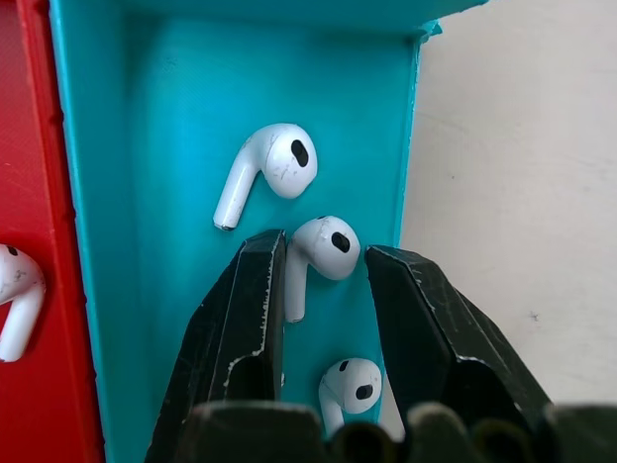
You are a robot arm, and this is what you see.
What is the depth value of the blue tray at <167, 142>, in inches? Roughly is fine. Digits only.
4
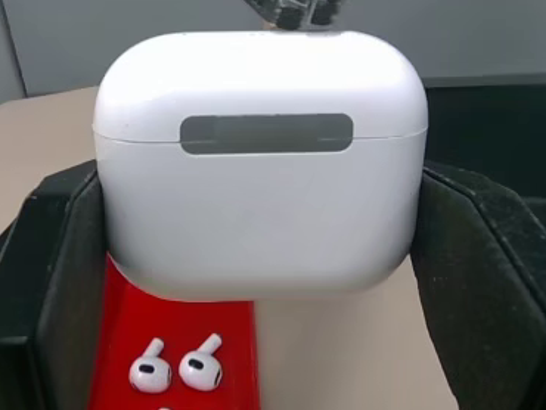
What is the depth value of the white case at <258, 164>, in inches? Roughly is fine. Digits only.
3
